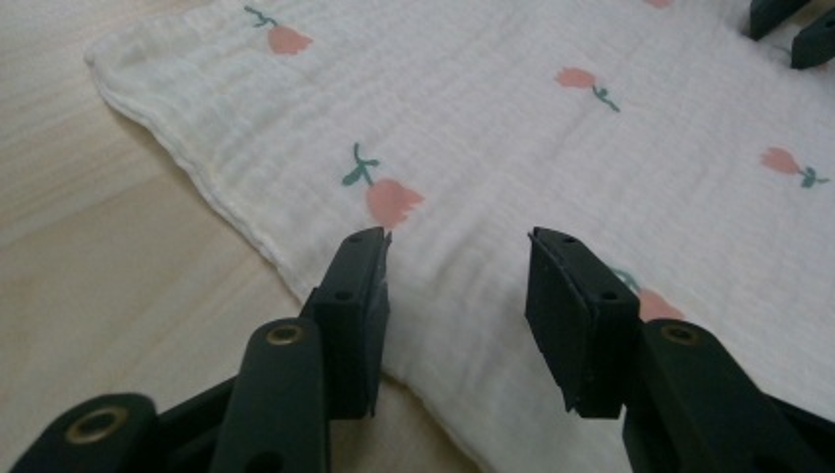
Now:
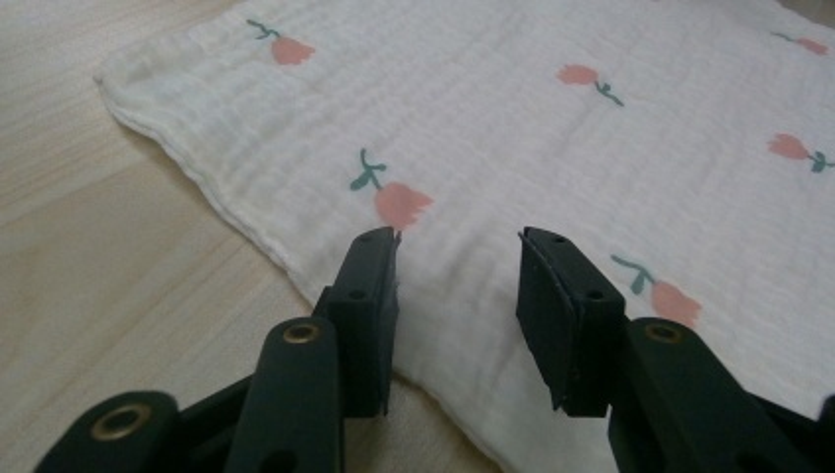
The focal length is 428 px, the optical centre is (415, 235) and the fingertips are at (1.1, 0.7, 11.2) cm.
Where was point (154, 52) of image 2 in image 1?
[148, 35]
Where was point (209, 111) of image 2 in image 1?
[203, 99]
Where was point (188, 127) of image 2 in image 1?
[180, 115]
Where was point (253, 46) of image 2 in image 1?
[249, 33]
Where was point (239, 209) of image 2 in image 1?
[230, 201]
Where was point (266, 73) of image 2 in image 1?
[262, 63]
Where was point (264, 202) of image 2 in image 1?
[256, 194]
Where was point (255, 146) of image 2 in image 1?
[248, 137]
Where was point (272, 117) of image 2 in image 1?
[266, 107]
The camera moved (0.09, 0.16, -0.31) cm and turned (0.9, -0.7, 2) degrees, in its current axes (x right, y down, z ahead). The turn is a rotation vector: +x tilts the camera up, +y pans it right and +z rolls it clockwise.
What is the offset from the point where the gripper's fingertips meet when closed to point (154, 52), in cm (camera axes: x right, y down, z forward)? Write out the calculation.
In image 1: (148, 35)
Lens distortion: small
Corrected for the turn = (148, 35) rotated by (-0.9, 0.7, -2) degrees = (150, 54)
Shift in x = 150 − 154 = -4 px, too small to triangulate
Estimated depth ≈ 13.9 cm
Right of the camera = (x − centre x) × depth / focal length = (154 − 415) × 13.9 / 428 = -8.5 cm
Down from the camera = (y − centre y) × depth / focal length = (52 − 235) × 13.9 / 428 = -5.9 cm
Offset = (right, down, depth) − fingertips = (-8.5, -5.9, 13.9) − (1.1, 0.7, 11.2) = (-9.6, -6.6, 2.7) cm
Would the fingertips close on that exact spot? no
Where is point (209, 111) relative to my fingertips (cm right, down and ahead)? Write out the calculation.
In image 1: (203, 99)
Lens distortion: small
Corrected for the turn = (203, 99) rotated by (-0.9, 0.7, -2) degrees = (206, 114)
Shift in x = 206 − 209 = -3 px, too small to triangulate
Estimated depth ≈ 12.6 cm
Right of the camera = (x − centre x) × depth / focal length = (209 − 415) × 12.6 / 428 = -6.1 cm
Down from the camera = (y − centre y) × depth / focal length = (111 − 235) × 12.6 / 428 = -3.7 cm
Offset = (right, down, depth) − fingertips = (-6.1, -3.7, 12.6) − (1.1, 0.7, 11.2) = (-7.2, -4.4, 1.4) cm
Would the fingertips close on that exact spot? no
